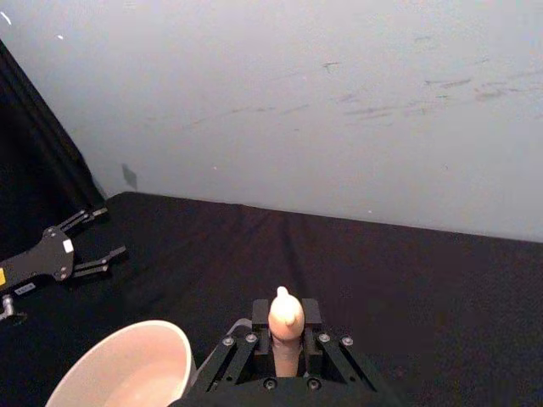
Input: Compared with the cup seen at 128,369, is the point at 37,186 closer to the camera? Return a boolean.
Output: False
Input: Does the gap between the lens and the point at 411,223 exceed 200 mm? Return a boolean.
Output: True
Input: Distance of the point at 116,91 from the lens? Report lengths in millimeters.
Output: Around 654 mm
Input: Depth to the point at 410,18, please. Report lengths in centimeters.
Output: Around 31.0 cm
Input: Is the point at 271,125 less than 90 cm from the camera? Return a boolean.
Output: True
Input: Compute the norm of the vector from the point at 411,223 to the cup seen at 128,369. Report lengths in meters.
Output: Around 0.375 m
